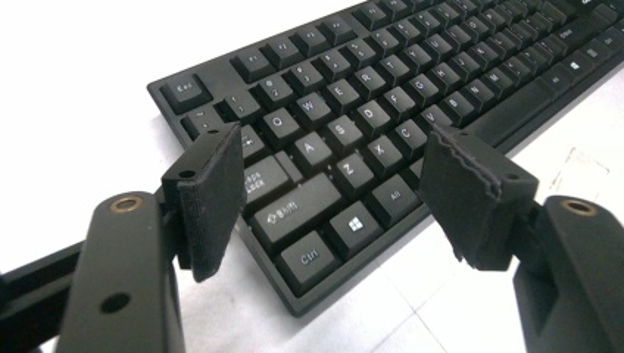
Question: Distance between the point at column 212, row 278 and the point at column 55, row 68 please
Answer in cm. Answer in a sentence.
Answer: A string stretched from the point at column 212, row 278 to the point at column 55, row 68 would measure 14.4 cm.

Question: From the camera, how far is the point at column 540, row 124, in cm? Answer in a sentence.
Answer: The range from the camera to the point at column 540, row 124 is 18.1 cm.

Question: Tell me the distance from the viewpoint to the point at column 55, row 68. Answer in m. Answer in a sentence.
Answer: The point at column 55, row 68 sits 0.169 m from the camera.

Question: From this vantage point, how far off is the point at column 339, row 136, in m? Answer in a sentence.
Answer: The z-distance from the camera to the point at column 339, row 136 is 0.150 m.

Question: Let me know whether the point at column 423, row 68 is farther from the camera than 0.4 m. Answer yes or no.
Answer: no

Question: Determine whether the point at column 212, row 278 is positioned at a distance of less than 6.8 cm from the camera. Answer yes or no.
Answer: no

